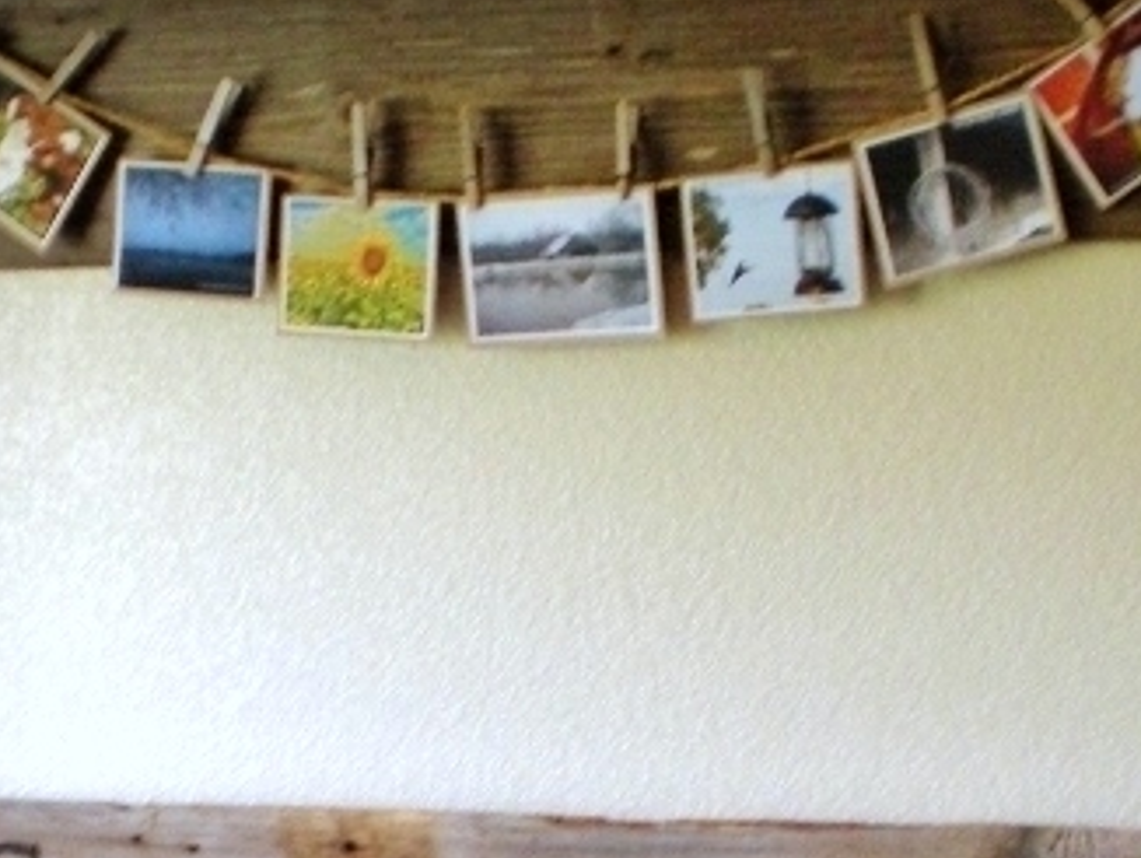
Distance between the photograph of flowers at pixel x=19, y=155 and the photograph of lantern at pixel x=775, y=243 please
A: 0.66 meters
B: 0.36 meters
A
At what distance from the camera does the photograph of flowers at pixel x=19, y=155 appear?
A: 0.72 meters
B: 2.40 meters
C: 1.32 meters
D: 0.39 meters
B
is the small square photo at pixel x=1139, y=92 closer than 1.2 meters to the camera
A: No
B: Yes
A
